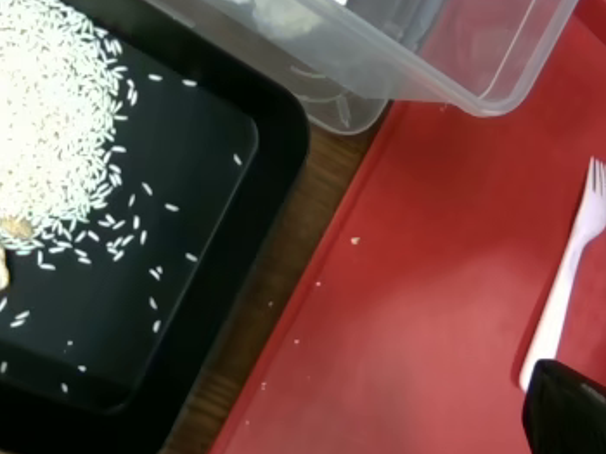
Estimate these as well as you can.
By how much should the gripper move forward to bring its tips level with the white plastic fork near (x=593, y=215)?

The forward offset of the white plastic fork near (x=593, y=215) from the gripper's fingertips along the approach axis is 254 millimeters.

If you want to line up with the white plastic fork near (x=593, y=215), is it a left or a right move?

The lateral correction needed for the white plastic fork near (x=593, y=215) is to the right.

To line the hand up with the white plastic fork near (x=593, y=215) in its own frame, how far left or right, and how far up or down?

The sideways and vertical offset from the gripper's axis to the white plastic fork near (x=593, y=215) is 221 millimeters right and 105 millimeters down.

